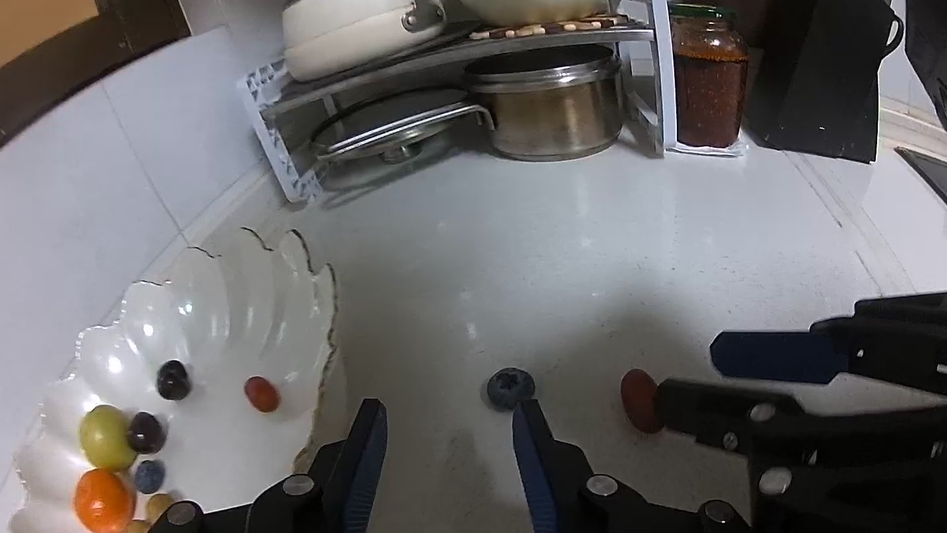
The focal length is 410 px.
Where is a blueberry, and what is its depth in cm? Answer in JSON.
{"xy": [511, 388], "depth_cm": 18.7}
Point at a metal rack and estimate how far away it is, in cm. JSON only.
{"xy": [660, 55], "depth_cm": 25.3}
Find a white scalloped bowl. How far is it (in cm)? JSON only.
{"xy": [269, 307], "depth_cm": 25.1}
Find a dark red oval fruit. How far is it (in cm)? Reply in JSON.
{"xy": [638, 401], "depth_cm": 16.2}
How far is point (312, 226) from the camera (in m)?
0.40
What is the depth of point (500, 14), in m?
0.31
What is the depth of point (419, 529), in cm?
15.8
